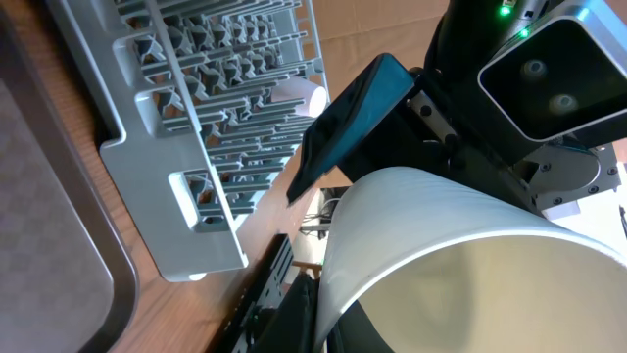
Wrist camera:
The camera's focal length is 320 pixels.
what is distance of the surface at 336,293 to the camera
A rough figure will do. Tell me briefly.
About 3 inches.
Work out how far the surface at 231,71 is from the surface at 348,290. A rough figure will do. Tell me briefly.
Estimated: 18 inches.
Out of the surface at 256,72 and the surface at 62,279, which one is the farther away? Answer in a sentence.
I'd go with the surface at 256,72.
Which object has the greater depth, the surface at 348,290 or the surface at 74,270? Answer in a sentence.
The farther one is the surface at 74,270.
